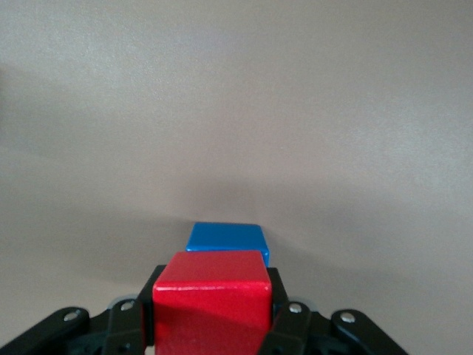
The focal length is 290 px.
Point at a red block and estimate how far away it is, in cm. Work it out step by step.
Pixel: (212, 302)
Edges: (153, 302), (271, 302)
Apparent size = 271 − 153 = 118 px
Physical size ≈ 5.1 cm
Distance from the camera = focal length × physical size ÷ apparent size = 290 × 5.1 ÷ 118 = 12.5 cm
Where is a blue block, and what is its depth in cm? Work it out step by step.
Pixel: (227, 239)
Edges: (191, 232), (267, 246)
Apparent size = √((267 − 191)² + (246 − 232)²) = 77 px
Physical size ≈ 5.2 cm
Distance from the camera = focal length × physical size ÷ apparent size = 290 × 5.2 ÷ 77 = 19.6 cm
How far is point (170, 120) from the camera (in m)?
0.197
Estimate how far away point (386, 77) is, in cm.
20.1
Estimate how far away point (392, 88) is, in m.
0.202
